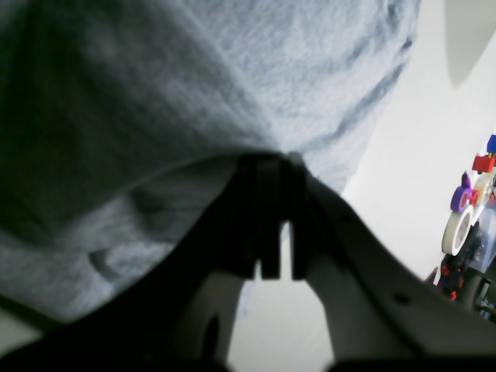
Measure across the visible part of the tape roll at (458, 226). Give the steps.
Physical span: about 10.0 cm
Edges: (449, 254), (464, 209)
Apparent span = sqrt((464 - 449)^2 + (254 - 209)^2) = 47 px
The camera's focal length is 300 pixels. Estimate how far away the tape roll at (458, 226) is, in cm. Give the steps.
Distance = focal length * physical span / apparent span = 300 * 10.0 / 47 = 63.8 cm
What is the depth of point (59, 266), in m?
0.130
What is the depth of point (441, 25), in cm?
35.7
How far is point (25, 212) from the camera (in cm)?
11.4
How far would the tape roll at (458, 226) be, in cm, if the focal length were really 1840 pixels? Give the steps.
Distance = focal length * physical span / apparent span = 1840 * 10.0 / 47 = 391.5 cm
